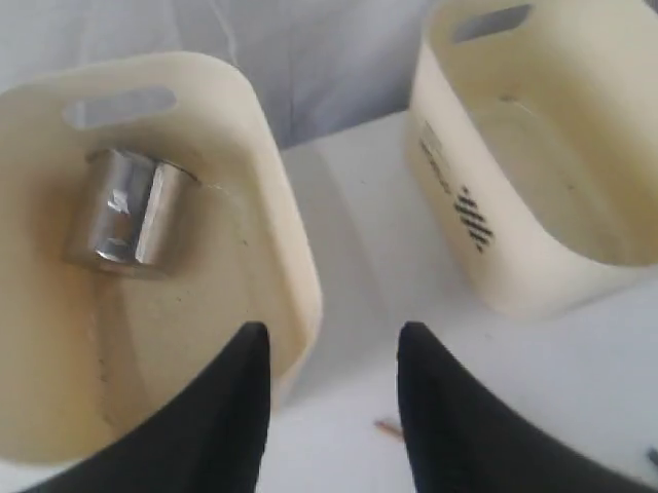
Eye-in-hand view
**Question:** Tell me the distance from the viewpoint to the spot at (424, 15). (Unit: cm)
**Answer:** 50.0

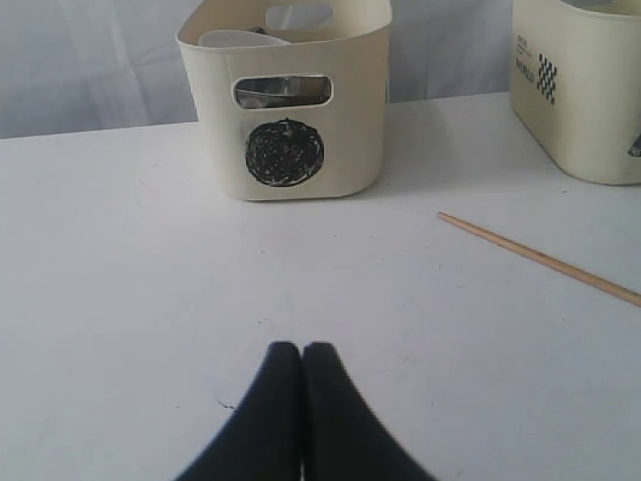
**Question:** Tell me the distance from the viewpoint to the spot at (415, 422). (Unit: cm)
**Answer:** 31.8

